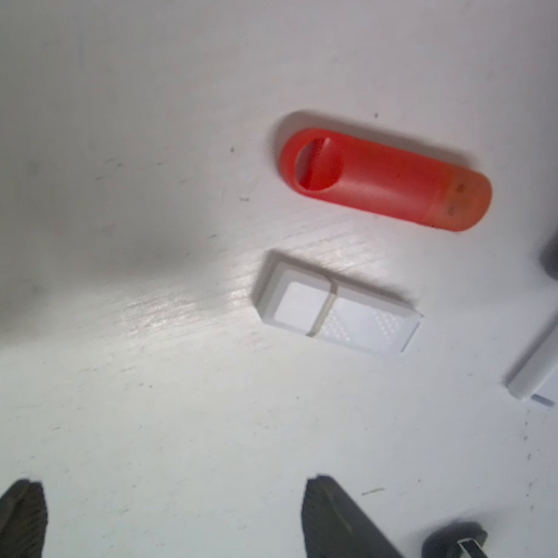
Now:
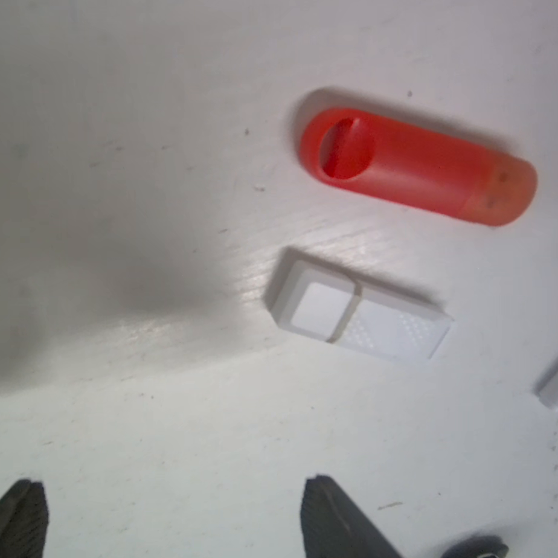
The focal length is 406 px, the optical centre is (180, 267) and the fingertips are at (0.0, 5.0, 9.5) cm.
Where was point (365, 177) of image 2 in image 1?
[337, 188]
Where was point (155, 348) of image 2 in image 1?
[153, 341]
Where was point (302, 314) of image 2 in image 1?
[284, 310]
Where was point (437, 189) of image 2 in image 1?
[401, 198]
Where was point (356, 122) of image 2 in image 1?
[327, 140]
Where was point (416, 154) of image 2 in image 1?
[381, 168]
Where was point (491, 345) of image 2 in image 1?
[461, 340]
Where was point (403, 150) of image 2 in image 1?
[370, 164]
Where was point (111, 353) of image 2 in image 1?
[113, 346]
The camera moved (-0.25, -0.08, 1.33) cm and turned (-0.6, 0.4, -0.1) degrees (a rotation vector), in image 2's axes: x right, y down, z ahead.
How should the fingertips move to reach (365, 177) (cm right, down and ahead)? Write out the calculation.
Same point in image 1: (337, 188)
Lens distortion: small
Without the rotation = (337, 188) rotated by (0.6, -0.4, 0.1) degrees = (334, 184)
Shift in x = 334 − 365 = -31 px
Pixels from centre = 334 − 180 = 154 px
Depth = (focal length × move right − pixels from centre × move ahead) / shift = (406 × (-0.25) − 154 × 1.33) / (-31) = (-101.5 − 204.82) / (-31) = -306.32 / (-31) = 9.9 cm
Right of the camera = (x − centre x) × depth / focal length = (365 − 180) × 9.9 / 406 = 4.5 cm
Down from the camera = (y − centre y) × depth / focal length = (177 − 267) × 9.9 / 406 = -2.2 cm
Offset = (right, down, depth) − fingertips = (4.5, -2.2, 9.9) − (0.0, 5.0, 9.5) = (4.5, -7.2, 0.4) cm
Would closing now pinch that exact spot? no
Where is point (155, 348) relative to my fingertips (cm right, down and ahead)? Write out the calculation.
Same point in image 1: (153, 341)
Lens distortion: small
Without the rotation = (153, 341) rotated by (0.6, -0.4, 0.1) degrees = (150, 337)
Shift in y = 337 − 348 = -11 px
Pixels from centre = 337 − 267 = 70 px
Depth = (focal length × move down − pixels from centre × move ahead) / shift = (406 × (-0.08) − 70 × 1.33) / (-11) = (-32.48 − 93.1) / (-11) = -125.58 / (-11) = 11.4 cm
Right of the camera ≈ -0.7 cm
Down from the camera ≈ 2.1 cm
Offset = (right, down, depth) − fingertips = (-0.7, 2.1, 11.4) − (0.0, 5.0, 9.5) = (-0.7, -2.9, 1.9) cm
Would closing now pinch that exact spot? no
